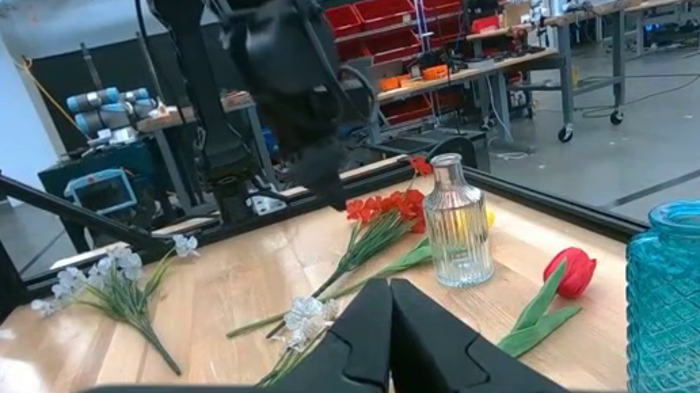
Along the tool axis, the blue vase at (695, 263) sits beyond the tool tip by 8.1 cm.
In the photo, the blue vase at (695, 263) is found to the right of the gripper.
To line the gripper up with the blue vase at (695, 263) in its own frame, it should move 14.6 cm to the right and 3.3 cm down.
